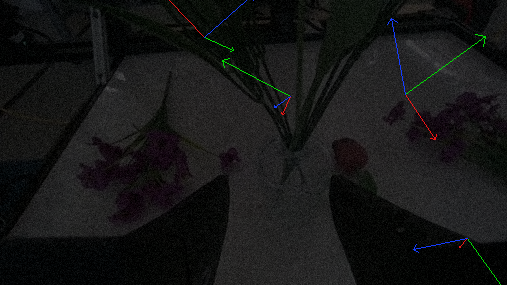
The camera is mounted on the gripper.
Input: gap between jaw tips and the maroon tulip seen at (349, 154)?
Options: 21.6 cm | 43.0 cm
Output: 21.6 cm
